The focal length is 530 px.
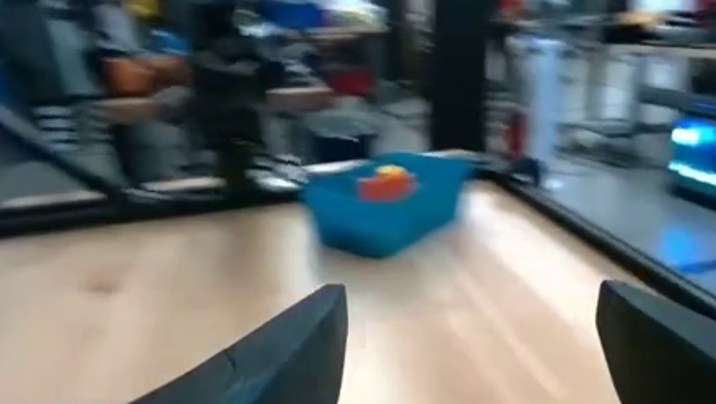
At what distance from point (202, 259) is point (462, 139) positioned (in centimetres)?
292.4

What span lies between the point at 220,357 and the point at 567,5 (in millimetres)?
4454

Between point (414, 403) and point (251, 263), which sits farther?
point (251, 263)

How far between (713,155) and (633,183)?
0.553 m

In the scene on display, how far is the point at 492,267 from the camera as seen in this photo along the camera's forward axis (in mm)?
514

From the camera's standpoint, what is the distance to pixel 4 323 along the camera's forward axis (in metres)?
0.487

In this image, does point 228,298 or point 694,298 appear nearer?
point 694,298

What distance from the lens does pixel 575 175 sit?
12.042 ft

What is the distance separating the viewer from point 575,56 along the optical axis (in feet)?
13.483

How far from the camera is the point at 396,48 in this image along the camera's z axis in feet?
13.084

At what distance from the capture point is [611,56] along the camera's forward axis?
4009 millimetres

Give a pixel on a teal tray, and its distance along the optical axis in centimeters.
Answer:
(383, 199), 54.2 centimeters

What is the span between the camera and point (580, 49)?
4072 millimetres

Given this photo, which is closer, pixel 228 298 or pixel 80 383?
pixel 80 383

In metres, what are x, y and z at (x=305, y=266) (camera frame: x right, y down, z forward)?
(-0.053, 0.067, 0.553)

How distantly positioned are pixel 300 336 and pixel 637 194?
11.742 feet

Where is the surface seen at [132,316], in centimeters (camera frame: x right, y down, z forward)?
(-19.5, 10.1, 48.1)

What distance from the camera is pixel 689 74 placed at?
3.364 m
